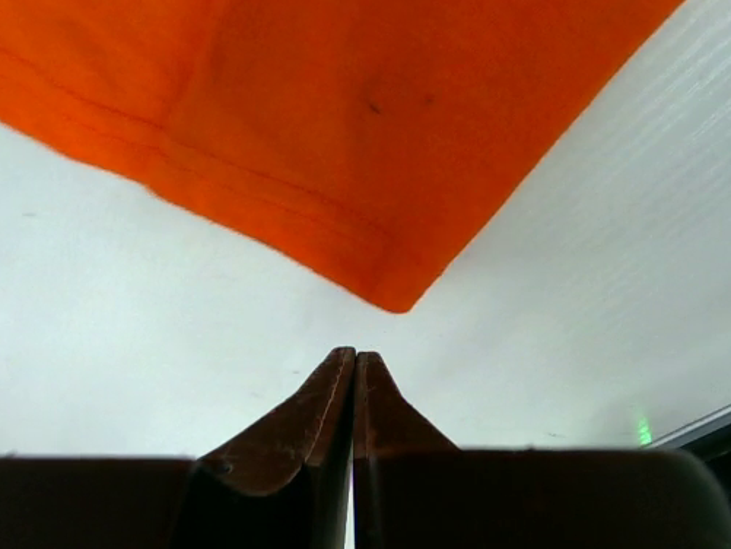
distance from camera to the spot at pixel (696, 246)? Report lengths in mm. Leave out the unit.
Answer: 155
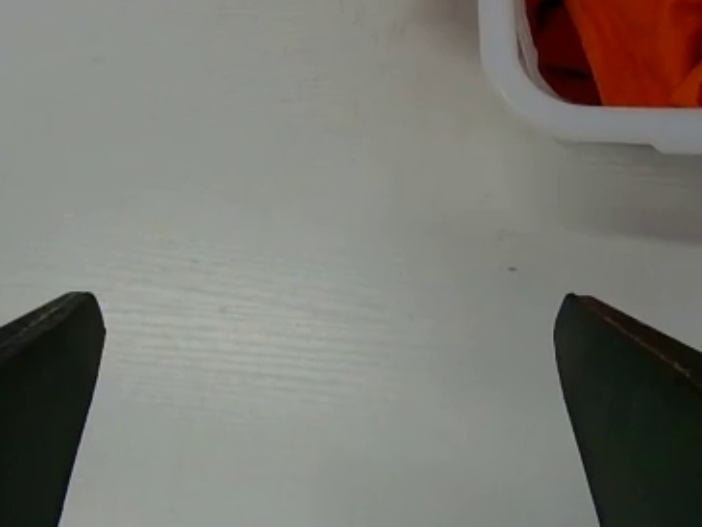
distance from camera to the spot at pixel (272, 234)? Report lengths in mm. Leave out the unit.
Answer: 387
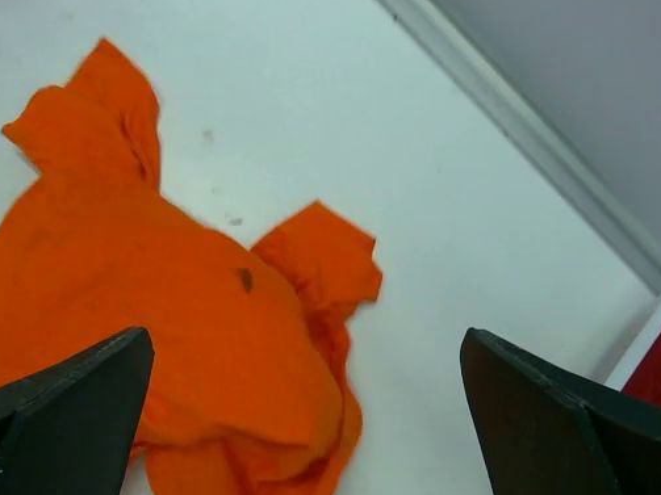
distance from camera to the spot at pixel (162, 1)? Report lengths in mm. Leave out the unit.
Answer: 552
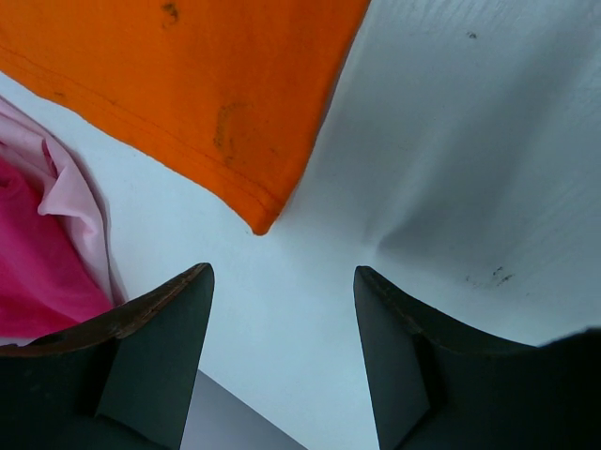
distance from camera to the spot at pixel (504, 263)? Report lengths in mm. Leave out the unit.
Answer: 133
